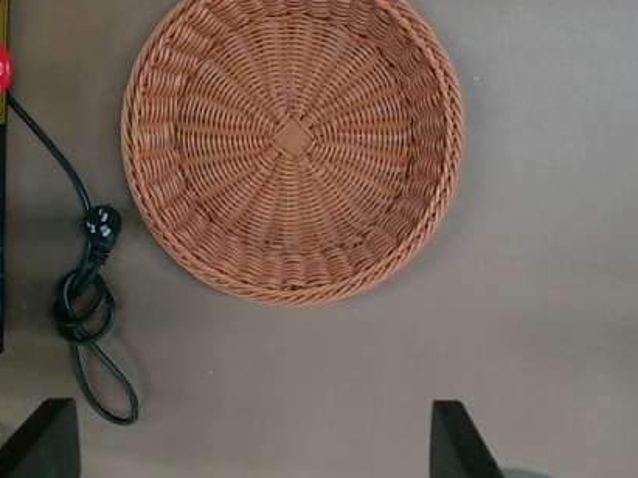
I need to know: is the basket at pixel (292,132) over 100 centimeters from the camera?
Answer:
No.
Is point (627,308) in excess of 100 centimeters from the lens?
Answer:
No.
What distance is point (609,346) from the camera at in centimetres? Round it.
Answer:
60 centimeters.
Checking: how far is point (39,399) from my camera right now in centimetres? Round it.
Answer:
62 centimeters.
